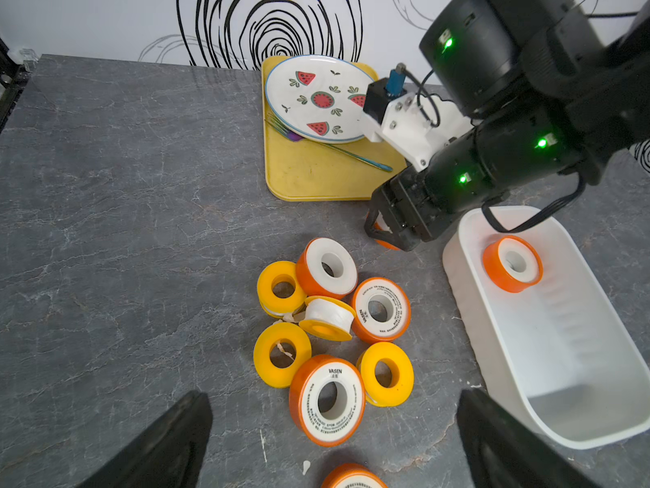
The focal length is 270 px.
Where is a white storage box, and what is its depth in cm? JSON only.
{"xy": [564, 368], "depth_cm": 34.0}
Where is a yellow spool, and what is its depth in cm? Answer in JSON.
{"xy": [382, 397], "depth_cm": 27.2}
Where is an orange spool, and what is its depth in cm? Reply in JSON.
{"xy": [328, 428], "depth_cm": 24.9}
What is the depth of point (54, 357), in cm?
26.4
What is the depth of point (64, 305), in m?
0.28
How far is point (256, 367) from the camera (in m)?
0.27
